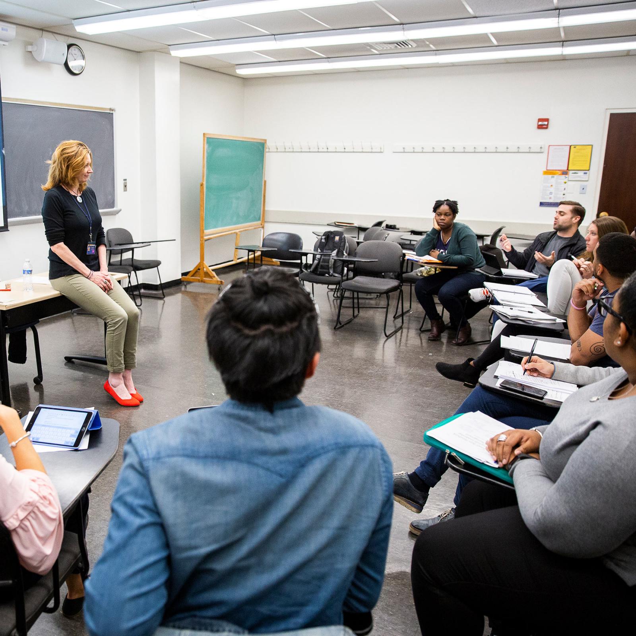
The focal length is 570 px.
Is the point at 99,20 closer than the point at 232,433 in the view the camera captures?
No

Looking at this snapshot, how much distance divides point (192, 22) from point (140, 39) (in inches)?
35.7

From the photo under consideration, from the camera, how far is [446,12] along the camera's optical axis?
4805mm

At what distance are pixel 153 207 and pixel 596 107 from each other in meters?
5.43

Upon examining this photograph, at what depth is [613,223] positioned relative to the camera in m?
3.48

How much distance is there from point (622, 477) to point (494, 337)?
2771 millimetres

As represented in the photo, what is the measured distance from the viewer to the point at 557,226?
461 cm

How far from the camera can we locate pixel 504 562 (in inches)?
51.9

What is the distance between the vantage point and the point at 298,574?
889mm

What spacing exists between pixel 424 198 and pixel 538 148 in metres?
1.55

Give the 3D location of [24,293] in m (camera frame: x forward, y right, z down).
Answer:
(3.39, -1.75, -0.14)

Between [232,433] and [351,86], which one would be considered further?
[351,86]

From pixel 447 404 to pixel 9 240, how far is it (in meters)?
4.15

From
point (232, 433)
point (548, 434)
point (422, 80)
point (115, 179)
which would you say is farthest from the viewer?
point (422, 80)

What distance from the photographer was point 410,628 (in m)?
1.88

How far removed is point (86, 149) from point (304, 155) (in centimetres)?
551

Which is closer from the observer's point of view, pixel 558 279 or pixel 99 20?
pixel 558 279

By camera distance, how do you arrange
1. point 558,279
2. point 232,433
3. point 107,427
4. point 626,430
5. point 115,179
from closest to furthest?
point 232,433, point 626,430, point 107,427, point 558,279, point 115,179

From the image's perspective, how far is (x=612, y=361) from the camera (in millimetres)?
2498

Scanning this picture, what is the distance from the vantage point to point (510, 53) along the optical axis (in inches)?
244

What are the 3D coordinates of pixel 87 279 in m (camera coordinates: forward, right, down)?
(3.51, -1.42, -0.24)

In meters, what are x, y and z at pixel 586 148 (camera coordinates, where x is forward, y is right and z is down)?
(6.89, 3.26, -2.06)

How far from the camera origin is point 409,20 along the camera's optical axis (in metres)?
5.09
